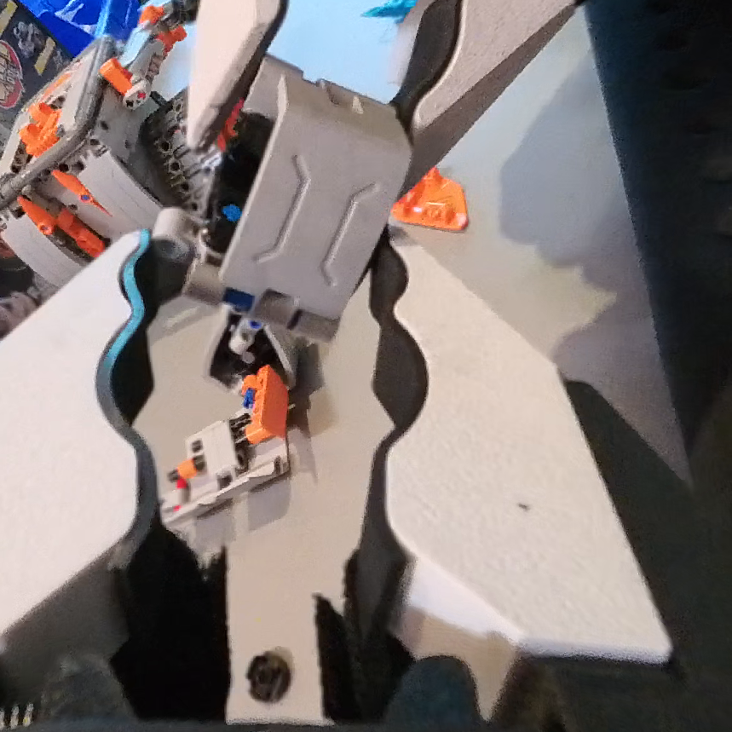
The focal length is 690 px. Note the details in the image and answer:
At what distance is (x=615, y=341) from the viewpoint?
0.239 meters

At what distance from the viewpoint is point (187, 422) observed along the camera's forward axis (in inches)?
13.26

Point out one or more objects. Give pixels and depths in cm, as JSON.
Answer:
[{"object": "grey-and-orange brick-built robot model", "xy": [68, 168], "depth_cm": 31.3}, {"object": "small grey-and-orange brick assembly", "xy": [233, 442], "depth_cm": 29.4}, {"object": "white table", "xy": [546, 194], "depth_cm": 28.3}, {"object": "blue pin", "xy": [233, 213], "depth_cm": 12.1}]

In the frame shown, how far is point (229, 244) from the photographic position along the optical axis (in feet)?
0.397

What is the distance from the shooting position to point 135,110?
0.339 metres

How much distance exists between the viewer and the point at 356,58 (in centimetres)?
41.3

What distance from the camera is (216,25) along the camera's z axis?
4.68 inches

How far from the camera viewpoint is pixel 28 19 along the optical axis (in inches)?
20.49
